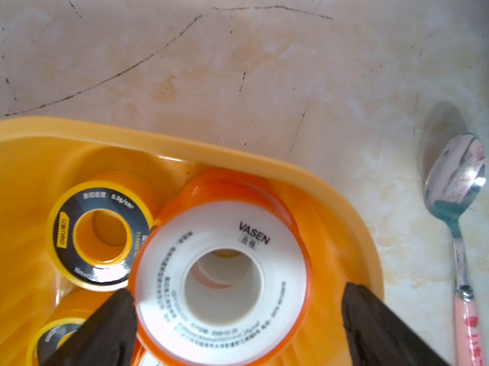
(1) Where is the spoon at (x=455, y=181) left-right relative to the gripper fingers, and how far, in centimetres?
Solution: 11.5 centimetres to the right, more or less.
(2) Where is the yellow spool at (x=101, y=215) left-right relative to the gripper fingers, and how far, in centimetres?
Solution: 7.6 centimetres to the left, more or less.
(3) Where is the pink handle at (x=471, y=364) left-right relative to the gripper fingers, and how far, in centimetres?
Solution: 14.7 centimetres to the right, more or less.
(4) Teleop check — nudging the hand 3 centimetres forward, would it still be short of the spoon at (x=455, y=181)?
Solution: Yep.
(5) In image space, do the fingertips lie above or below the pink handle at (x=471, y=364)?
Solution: The fingertips appear above the pink handle at (x=471, y=364) in the image.
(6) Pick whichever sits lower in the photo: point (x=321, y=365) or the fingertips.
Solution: Point (x=321, y=365) is lower in the photo.
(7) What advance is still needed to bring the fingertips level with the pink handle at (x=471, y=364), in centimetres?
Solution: 3.3 centimetres from the fingertips.
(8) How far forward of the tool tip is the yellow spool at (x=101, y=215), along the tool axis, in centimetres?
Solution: Around 4.9 centimetres forward.
